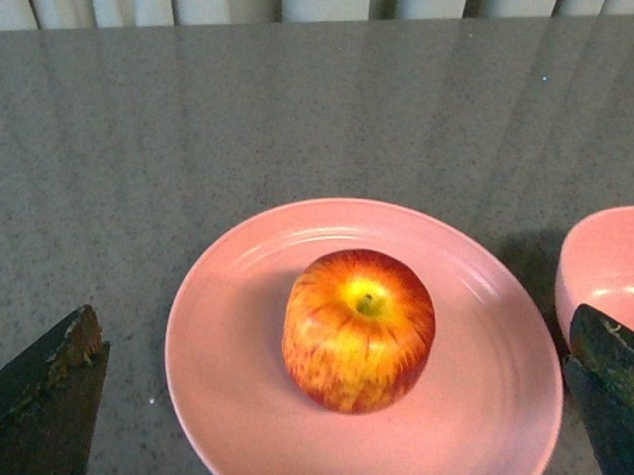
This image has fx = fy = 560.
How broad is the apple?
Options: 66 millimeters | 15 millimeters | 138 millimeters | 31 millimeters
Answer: 66 millimeters
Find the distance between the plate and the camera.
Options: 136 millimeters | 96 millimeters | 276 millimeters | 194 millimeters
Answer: 276 millimeters
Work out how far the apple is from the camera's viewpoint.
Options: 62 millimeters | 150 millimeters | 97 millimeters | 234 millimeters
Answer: 234 millimeters
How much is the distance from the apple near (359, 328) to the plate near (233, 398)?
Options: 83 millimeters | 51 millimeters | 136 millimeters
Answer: 83 millimeters
